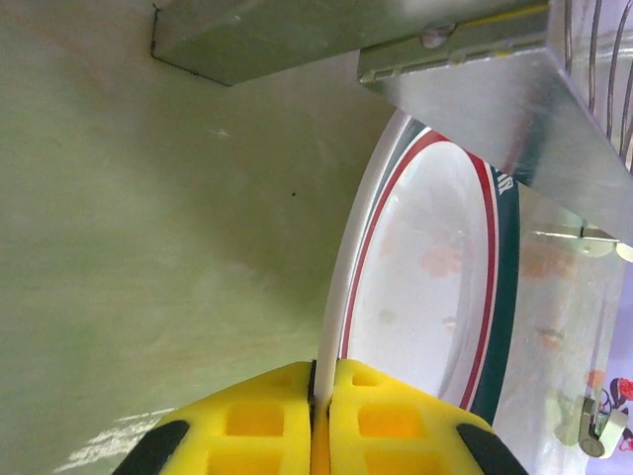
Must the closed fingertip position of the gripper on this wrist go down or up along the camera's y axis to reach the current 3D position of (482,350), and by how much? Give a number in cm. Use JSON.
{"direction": "down", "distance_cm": 2.9}

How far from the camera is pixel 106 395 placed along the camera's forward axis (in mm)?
85

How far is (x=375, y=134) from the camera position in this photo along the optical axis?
13.5 centimetres

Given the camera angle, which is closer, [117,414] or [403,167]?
[117,414]

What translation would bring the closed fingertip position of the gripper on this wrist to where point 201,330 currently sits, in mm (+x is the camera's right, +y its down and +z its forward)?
(-30, -6, 4)

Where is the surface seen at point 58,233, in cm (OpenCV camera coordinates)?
(-5.0, -0.1, 7.5)

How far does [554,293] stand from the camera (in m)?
0.315

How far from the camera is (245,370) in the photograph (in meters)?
0.110

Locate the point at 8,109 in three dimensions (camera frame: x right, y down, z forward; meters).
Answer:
(-0.054, -0.022, 0.067)

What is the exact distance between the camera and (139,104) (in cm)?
8.2

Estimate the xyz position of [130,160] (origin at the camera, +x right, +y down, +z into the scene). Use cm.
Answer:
(-4.0, -1.6, 8.2)

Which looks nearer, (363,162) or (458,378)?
(363,162)

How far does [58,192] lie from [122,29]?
1.38 inches

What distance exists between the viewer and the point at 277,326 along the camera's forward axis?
0.116 m

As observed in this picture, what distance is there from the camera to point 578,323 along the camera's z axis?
388mm

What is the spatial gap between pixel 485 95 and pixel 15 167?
0.082 meters

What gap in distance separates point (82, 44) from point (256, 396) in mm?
75

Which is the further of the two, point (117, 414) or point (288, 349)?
point (288, 349)

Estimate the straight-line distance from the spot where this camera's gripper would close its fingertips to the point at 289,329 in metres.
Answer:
0.026

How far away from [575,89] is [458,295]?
140 mm

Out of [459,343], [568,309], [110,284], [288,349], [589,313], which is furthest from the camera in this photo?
[589,313]

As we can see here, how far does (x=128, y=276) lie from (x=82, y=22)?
0.051 metres

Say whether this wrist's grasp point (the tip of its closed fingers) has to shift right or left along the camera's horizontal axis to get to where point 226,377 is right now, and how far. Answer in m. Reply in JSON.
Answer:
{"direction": "left", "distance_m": 0.026}

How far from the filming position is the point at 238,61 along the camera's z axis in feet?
0.252

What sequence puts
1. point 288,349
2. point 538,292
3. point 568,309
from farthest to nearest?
point 568,309 → point 538,292 → point 288,349

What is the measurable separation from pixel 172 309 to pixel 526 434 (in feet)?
1.111

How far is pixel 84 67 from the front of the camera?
0.074 m
